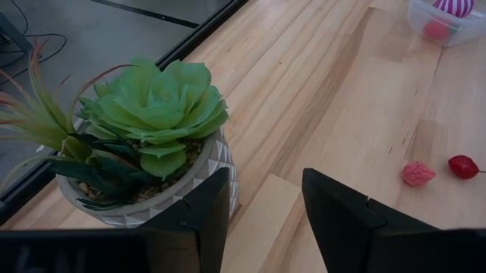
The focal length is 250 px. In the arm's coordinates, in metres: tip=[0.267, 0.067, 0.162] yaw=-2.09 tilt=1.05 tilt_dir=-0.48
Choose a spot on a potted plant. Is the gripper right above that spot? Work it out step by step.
Potted plant: at (144, 148)
Where the gripper would land: (268, 269)
Error right in the picture ≈ -0.073 m
Error up in the picture ≈ 0.037 m
Picture right, in the arm's axes = (cos(yaw), sin(yaw)) = (cos(-2.09), sin(-2.09)) = (-0.496, -0.868)
Picture up, in the arm's axes = (-sin(yaw), cos(yaw)) = (0.868, -0.496)
Move = error right · picture right + error up · picture up = -0.073 · (-0.496, -0.868) + 0.037 · (0.868, -0.496) = (0.068, 0.045) m
New position = tip + move = (0.267, 0.067) + (0.068, 0.045) = (0.335, 0.112) m
Length of the move = √(0.068² + 0.045²) = 0.082 m
Lined up (within 0.02 m)? 0.082 ≥ 0.02, so no
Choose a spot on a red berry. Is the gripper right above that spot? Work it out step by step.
Red berry: at (463, 166)
Where the gripper would land: (268, 269)
Error right in the picture ≈ 0.213 m
Error up in the picture ≈ 0.089 m
Picture right, in the arm's axes = (cos(yaw), sin(yaw)) = (cos(-2.09), sin(-2.09)) = (-0.496, -0.868)
Picture up, in the arm's axes = (-sin(yaw), cos(yaw)) = (0.868, -0.496)
Move = error right · picture right + error up · picture up = 0.213 · (-0.496, -0.868) + 0.089 · (0.868, -0.496) = (-0.028, -0.229) m
New position = tip + move = (0.267, 0.067) + (-0.028, -0.229) = (0.239, -0.162) m
Length of the move = √((-0.028)² + (-0.229)²) = 0.231 m
Lined up (within 0.02 m)? 0.231 ≥ 0.02, so no
